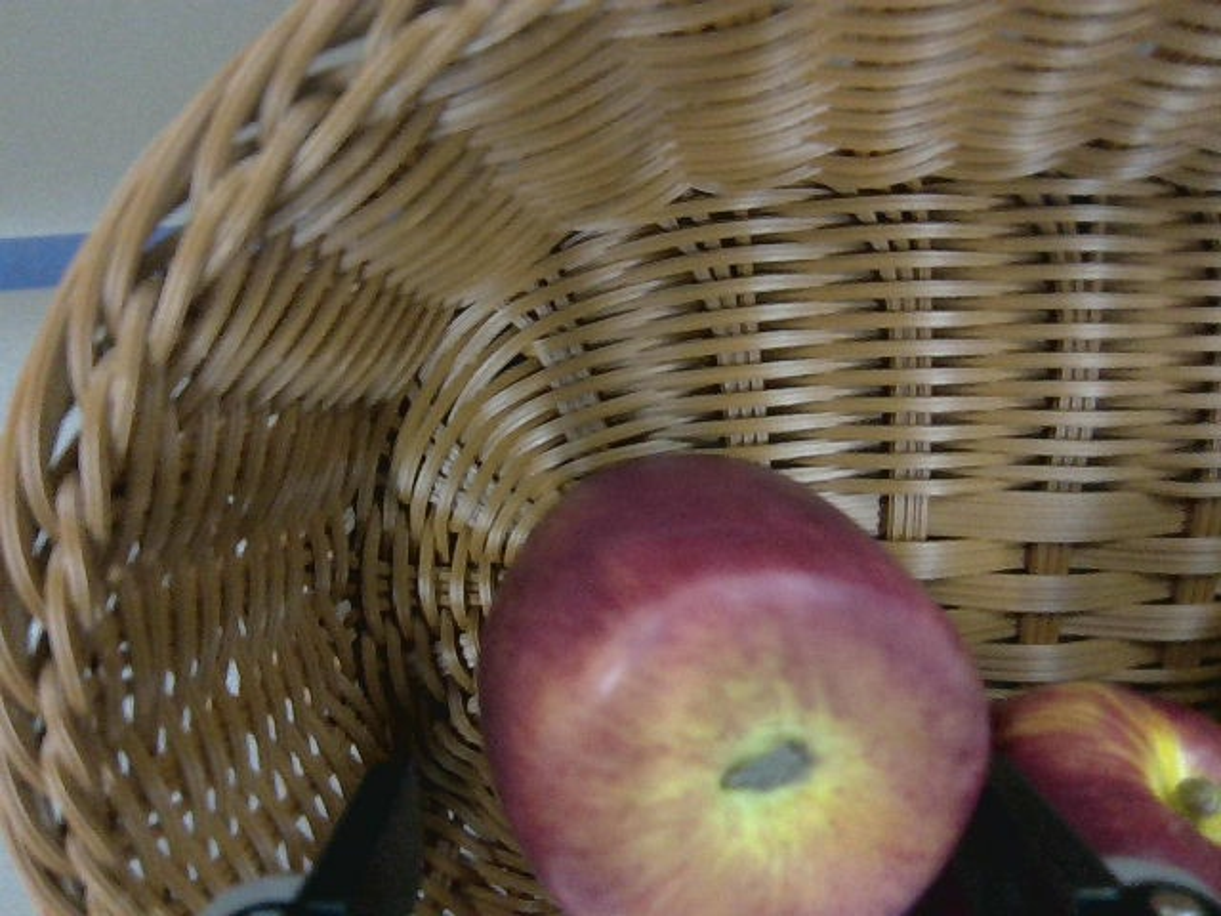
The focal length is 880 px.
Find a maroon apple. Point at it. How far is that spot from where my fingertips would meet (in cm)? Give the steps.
Where the fingertips would meet: pixel (681, 783), depth ≈ 16.0 cm
Maroon apple: pixel (735, 710), depth ≈ 11.8 cm
Ahead = object depth − fingertip depth = 11.8 − 16.0 = -4.2 cm
Right of the fingertips ≈ 0.4 cm
Down from the fingertips ≈ -2.5 cm
Distance = √(ahead² + right² + down²) = √((-4.2)² + 0.4² + (-2.5)²) = 4.9 cm
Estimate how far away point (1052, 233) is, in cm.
17.3
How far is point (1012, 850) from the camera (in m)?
0.12
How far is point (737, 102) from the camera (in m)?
0.14
